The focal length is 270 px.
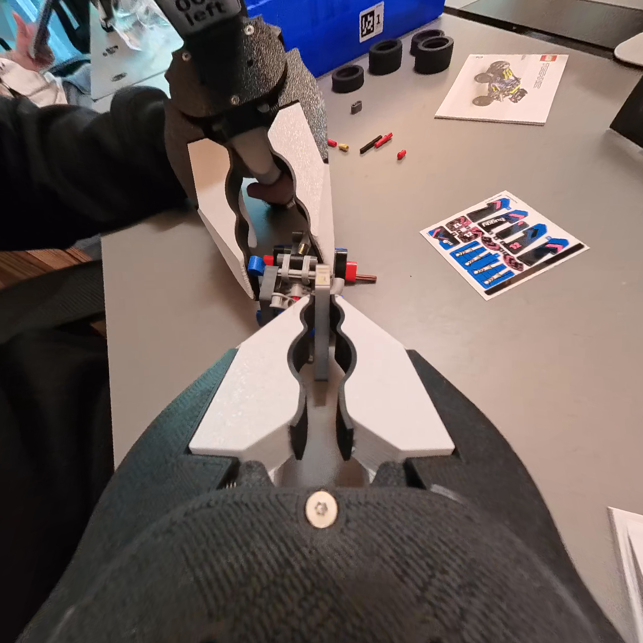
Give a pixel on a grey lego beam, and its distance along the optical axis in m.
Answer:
(321,330), 0.145 m

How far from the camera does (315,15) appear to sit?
1.113ft

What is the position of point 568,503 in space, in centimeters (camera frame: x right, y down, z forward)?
(11.8, 8.7, 12.9)

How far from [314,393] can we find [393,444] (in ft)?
0.377

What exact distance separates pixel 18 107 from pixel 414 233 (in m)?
0.384

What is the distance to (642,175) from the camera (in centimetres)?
21.3

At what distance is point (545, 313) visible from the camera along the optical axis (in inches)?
6.89

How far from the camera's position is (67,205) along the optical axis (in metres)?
0.274

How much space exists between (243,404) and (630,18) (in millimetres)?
601

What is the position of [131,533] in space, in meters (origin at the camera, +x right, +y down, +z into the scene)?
(-0.035, 0.039, 0.049)

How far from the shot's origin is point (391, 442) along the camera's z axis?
0.065 metres

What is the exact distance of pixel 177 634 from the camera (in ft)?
0.121

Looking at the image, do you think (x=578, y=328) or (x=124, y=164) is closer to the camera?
(x=578, y=328)

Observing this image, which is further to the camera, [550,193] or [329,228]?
[550,193]

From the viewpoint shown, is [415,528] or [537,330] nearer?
[415,528]

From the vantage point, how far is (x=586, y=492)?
0.130m

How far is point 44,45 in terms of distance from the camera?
0.940 metres

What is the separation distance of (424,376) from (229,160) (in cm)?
16.2
